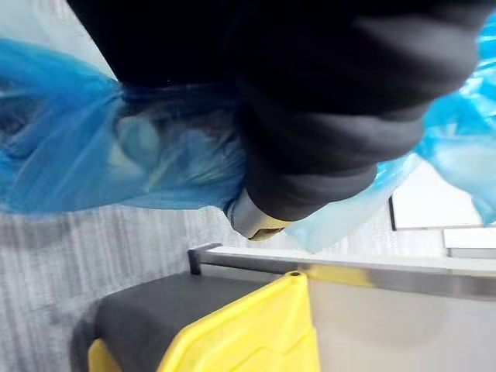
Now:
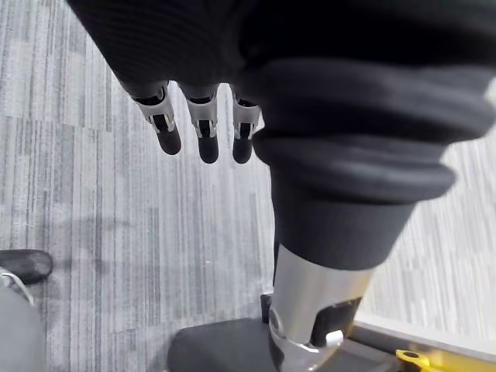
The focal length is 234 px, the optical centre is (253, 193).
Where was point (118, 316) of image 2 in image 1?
[32, 295]
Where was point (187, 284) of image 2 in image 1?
[109, 251]
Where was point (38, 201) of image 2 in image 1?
out of view
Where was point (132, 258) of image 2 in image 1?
[35, 233]
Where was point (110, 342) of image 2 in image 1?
[27, 320]
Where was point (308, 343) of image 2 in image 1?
moved
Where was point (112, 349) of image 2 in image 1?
[31, 326]
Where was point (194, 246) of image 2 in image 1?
[111, 214]
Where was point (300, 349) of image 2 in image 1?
moved
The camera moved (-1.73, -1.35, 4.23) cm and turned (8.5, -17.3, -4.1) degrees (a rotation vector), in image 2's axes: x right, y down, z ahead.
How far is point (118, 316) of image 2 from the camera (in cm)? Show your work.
Same point in image 1: (32, 295)
Lens distortion: small
Corrected for the turn = (32, 295) rotated by (-8.5, 17.3, 4.1) degrees = (123, 301)
Parallax in y = 301 - 316 = -15 px
Pixels from centre = 301 - 193 = 108 px
Depth = (focal length · move down - pixels from centre · move ahead) / parallax = (234 · (-1.35) - 108 · 4.23) / (-15) = (-315.9 - 456.84) / (-15) = -772.74 / (-15) = 51.5 cm
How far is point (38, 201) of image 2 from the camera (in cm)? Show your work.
Same point in image 1: out of view, so can't triangulate
Depth by eye ≈ 47.9 cm
